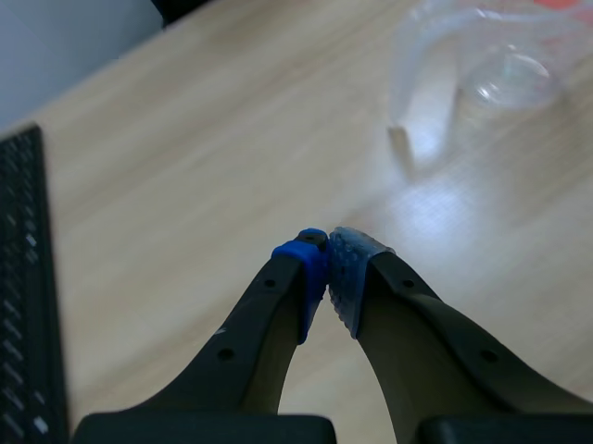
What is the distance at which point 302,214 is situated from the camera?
0.28 m

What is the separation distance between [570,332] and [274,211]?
0.678 ft

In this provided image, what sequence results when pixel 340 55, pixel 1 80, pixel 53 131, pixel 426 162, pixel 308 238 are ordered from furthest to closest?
pixel 1 80, pixel 53 131, pixel 340 55, pixel 426 162, pixel 308 238

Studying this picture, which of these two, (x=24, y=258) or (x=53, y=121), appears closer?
(x=24, y=258)

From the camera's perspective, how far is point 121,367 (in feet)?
0.86

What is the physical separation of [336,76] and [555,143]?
195 mm

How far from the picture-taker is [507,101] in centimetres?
28.3

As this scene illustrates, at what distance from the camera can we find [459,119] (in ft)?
0.94

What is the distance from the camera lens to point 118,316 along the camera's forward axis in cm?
28.4

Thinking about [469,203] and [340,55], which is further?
[340,55]

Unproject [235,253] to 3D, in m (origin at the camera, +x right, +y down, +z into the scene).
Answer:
(-0.050, 0.019, 0.283)

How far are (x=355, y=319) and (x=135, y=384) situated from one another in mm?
217

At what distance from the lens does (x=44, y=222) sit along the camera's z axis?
1.149 feet

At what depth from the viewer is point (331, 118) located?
325 millimetres

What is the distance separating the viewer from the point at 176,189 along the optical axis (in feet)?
1.10

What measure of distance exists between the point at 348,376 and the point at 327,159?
171 millimetres

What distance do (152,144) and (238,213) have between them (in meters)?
0.15

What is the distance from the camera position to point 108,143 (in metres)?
0.40

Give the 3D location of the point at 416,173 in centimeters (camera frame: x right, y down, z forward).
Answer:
(8.8, -4.3, 27.4)

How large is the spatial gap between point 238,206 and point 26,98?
485 mm

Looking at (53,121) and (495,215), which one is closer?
(495,215)

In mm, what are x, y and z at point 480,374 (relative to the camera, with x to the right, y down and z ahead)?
(29, 23, 58)

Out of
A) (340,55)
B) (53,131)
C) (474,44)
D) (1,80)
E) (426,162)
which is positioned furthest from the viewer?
(1,80)
